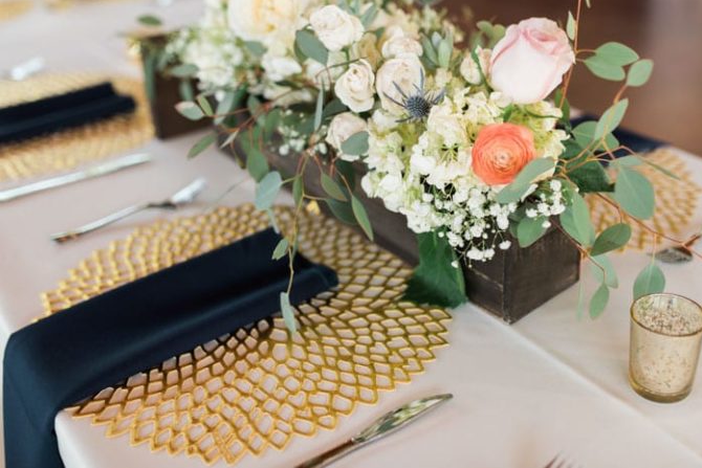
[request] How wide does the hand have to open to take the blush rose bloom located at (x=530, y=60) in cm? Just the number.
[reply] 6.8
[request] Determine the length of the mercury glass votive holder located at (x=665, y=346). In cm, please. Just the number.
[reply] 8.6
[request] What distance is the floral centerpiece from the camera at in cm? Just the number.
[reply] 98.2
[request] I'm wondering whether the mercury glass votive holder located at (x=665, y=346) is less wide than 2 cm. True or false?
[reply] false
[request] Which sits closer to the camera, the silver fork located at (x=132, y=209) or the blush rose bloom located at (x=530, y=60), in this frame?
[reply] blush rose bloom
